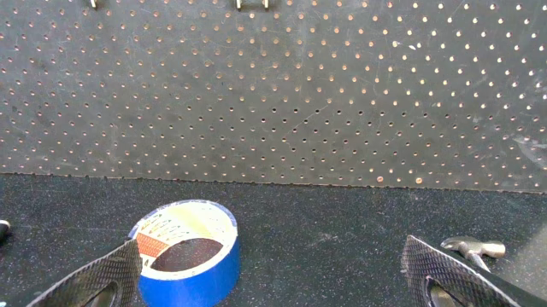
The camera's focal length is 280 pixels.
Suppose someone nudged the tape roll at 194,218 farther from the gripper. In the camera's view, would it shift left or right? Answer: left
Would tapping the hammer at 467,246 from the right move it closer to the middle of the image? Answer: yes
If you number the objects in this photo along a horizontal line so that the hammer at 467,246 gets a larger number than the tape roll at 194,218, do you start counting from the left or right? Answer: left
